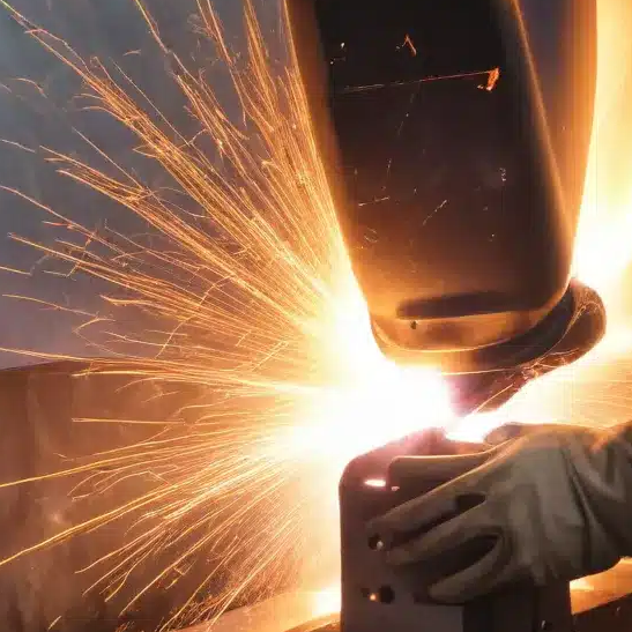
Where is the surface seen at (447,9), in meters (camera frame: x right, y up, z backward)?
(0.11, 0.25, -1.14)

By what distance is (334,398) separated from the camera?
1.99 metres

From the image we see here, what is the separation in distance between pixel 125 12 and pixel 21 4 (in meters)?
0.18

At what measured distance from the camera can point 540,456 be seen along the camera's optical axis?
131cm

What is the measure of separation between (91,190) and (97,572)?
554 mm

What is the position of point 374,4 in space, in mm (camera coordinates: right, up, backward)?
(49, 257, -1151)

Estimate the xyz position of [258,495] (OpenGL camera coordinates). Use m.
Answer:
(-0.09, -0.28, -2.19)

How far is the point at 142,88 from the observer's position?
2199mm

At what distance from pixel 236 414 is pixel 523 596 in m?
0.84

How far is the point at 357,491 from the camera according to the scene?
4.62 feet

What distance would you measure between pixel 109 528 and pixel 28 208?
1.54ft

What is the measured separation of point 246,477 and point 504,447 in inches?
33.1

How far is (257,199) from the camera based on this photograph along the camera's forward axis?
227 cm

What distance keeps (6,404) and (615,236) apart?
0.98 metres

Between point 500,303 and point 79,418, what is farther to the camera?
point 79,418

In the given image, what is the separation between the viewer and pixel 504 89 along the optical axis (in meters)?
1.17

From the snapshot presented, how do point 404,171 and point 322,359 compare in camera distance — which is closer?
point 404,171

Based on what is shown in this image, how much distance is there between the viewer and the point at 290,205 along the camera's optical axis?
2.28m

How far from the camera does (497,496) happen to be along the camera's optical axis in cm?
129

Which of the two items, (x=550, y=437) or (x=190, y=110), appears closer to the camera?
(x=550, y=437)

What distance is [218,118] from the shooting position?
225cm
